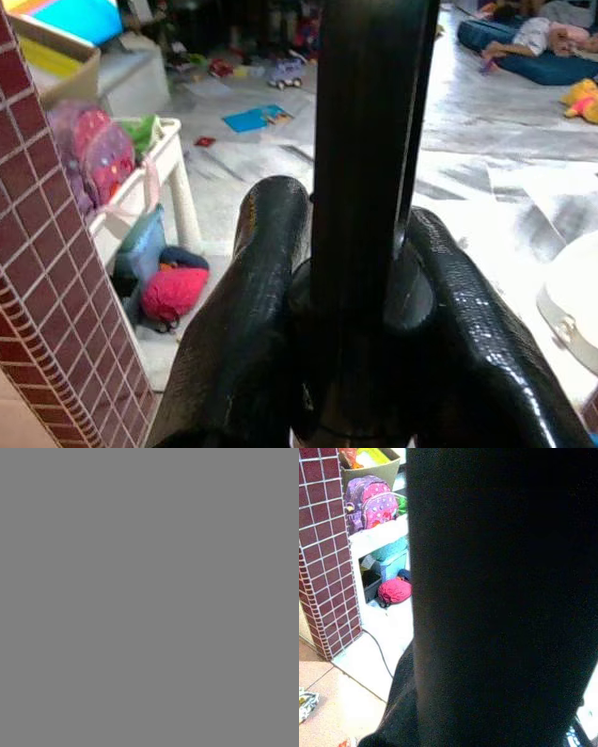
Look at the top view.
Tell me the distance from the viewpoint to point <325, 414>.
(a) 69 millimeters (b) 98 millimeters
a

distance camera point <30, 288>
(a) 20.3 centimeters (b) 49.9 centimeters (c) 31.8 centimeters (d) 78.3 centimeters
b

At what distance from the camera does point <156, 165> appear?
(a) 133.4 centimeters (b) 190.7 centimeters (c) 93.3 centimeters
c

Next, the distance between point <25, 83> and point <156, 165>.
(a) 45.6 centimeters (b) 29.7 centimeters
a

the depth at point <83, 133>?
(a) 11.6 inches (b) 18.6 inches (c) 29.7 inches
c

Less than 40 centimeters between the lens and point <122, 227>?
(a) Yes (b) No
b

